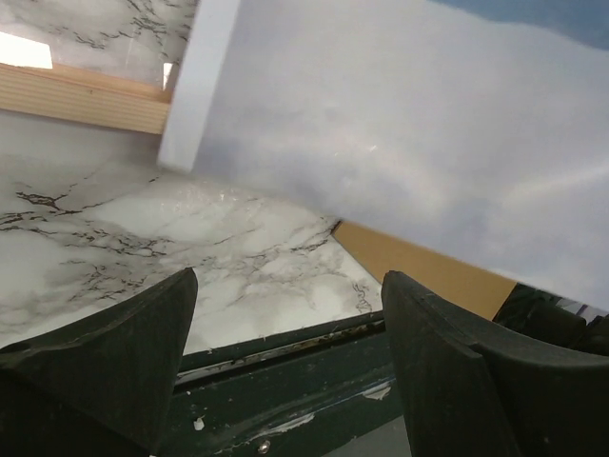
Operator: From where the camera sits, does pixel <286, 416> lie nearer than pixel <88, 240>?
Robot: Nope.
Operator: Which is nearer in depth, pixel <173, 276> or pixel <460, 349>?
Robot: pixel <460, 349>
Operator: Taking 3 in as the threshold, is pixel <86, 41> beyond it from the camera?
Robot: Yep.
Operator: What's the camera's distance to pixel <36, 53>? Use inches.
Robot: 5.8
